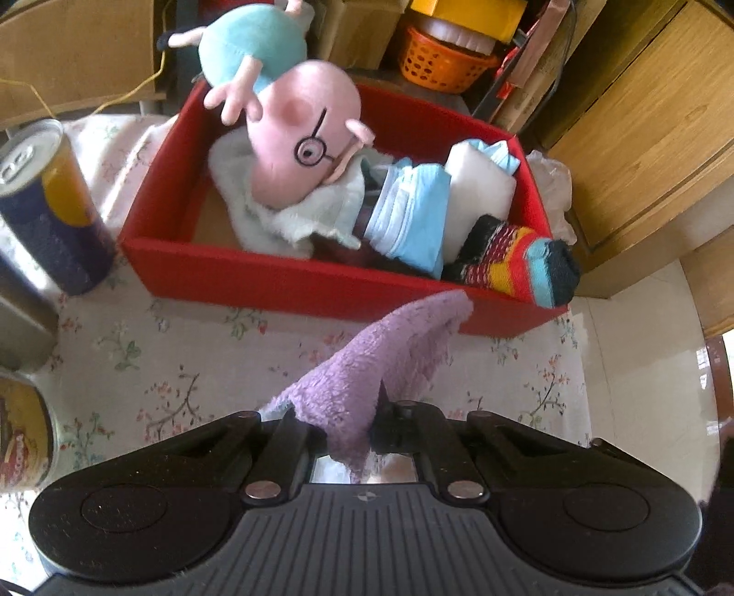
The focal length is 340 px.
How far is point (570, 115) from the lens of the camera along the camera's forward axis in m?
0.600

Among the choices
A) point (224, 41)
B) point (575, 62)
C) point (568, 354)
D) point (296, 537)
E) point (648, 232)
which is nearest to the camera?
point (296, 537)

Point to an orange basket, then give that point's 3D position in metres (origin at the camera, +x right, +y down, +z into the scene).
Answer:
(441, 64), at (0.149, -0.488, 0.544)

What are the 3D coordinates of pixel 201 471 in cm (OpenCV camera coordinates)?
(-3.6, 3.5, 6.2)

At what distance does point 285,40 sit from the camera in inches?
6.45

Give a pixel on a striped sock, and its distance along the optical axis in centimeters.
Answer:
(519, 266), 18.1 centimeters

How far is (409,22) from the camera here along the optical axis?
1.631 ft

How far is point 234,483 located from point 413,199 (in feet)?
0.549

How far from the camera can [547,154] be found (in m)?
0.692

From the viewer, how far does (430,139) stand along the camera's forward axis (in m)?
0.288

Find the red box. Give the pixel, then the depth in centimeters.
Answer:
(275, 280), 17.5 centimeters

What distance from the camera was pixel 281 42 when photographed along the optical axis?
0.163 m

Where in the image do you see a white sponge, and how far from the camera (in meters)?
[482,184], 0.226 meters

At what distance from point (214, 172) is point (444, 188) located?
0.540ft

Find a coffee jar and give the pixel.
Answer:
[23,440]

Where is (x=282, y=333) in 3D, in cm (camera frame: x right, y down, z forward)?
(-5.4, 1.5, 21.8)

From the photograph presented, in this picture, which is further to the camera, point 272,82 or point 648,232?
point 648,232

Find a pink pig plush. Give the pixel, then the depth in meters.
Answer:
(303,138), 0.189 meters

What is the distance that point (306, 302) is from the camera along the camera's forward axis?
0.201 meters

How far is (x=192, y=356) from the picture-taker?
0.194 meters

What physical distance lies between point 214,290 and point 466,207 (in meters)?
0.174

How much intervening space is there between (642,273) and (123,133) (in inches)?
38.64

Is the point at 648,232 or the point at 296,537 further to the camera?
the point at 648,232
